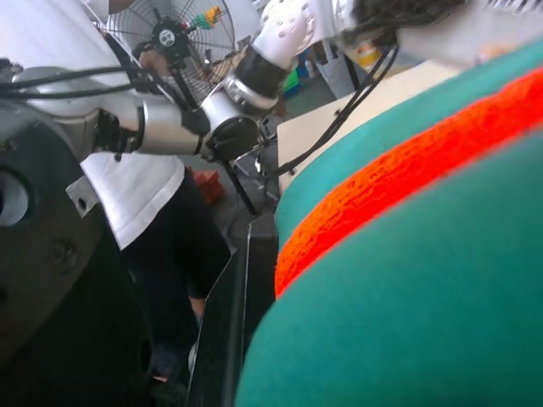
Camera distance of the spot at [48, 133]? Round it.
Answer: About 24 cm
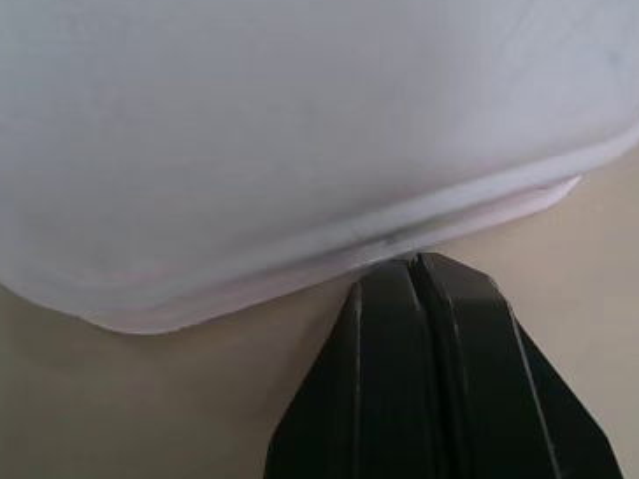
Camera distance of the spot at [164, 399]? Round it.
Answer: About 9 cm
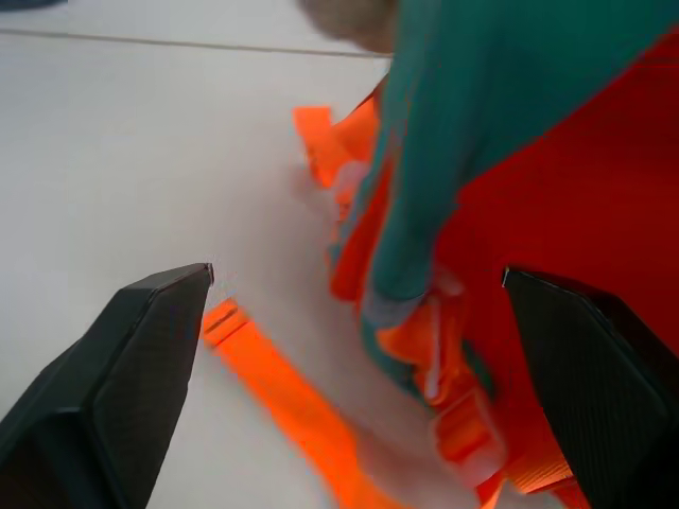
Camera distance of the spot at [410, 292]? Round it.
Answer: About 10 cm
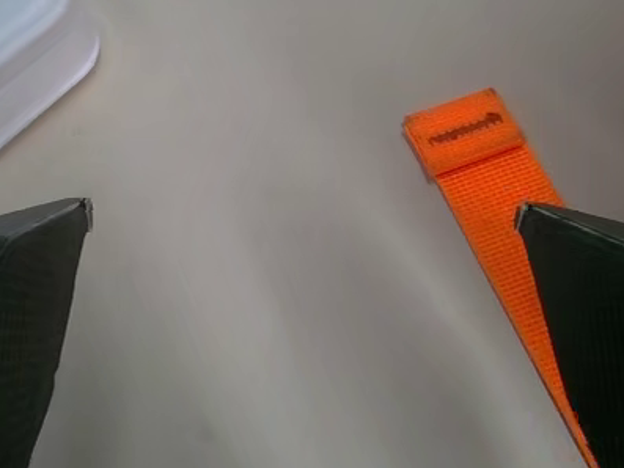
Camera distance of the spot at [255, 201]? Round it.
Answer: About 15 cm
